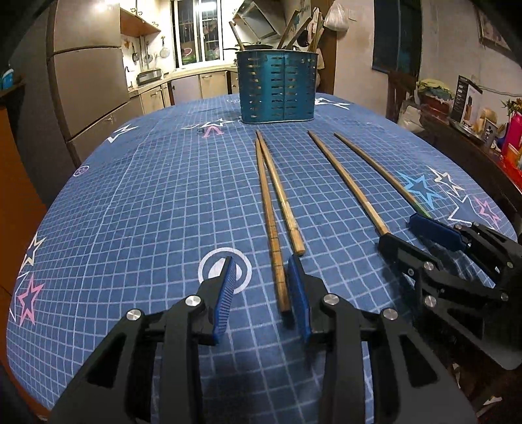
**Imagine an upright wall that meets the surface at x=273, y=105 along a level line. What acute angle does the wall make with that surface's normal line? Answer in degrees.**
Approx. 87 deg

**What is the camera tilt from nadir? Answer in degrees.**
Approx. 47 deg

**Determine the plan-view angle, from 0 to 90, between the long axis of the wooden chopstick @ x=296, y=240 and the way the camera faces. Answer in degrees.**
Approx. 11 deg

